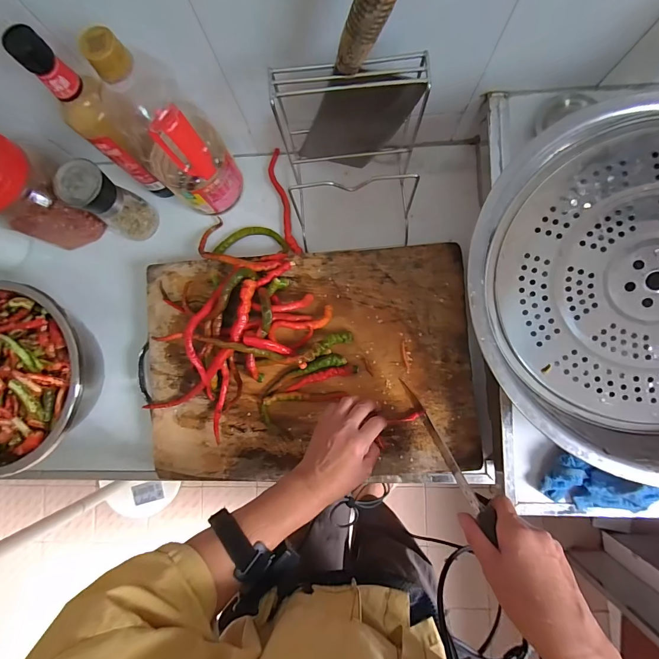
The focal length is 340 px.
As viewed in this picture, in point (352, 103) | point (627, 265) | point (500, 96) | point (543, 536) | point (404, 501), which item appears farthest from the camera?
point (404, 501)

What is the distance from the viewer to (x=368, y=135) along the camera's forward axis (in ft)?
1.403

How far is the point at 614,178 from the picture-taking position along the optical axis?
340mm

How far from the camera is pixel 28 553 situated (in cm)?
123.1

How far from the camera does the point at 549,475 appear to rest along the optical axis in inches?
15.06

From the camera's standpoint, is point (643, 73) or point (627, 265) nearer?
point (627, 265)

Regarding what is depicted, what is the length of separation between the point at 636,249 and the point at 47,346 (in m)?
0.696

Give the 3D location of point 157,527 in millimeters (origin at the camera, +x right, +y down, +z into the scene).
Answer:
(-608, 702, 1203)

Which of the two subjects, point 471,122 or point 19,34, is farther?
point 471,122

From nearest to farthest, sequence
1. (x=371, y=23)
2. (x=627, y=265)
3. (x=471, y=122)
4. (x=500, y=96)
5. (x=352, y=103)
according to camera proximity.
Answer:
(x=371, y=23)
(x=627, y=265)
(x=352, y=103)
(x=500, y=96)
(x=471, y=122)

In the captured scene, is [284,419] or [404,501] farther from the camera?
[404,501]

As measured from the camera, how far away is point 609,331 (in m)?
0.354

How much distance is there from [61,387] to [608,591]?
1610 millimetres

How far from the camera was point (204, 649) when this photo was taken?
0.260m

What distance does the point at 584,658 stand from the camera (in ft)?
0.783

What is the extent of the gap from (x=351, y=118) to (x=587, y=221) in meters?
0.283

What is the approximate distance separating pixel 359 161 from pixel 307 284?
0.187 m

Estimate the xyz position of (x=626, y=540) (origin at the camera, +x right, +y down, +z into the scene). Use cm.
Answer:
(98.0, 69.7, 112.4)

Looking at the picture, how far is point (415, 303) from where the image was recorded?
472 mm

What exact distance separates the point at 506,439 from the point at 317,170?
458 mm

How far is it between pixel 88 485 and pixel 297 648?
4.638 ft

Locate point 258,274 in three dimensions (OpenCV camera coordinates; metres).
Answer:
(-0.099, -0.077, 0.476)

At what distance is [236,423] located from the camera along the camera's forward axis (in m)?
0.479
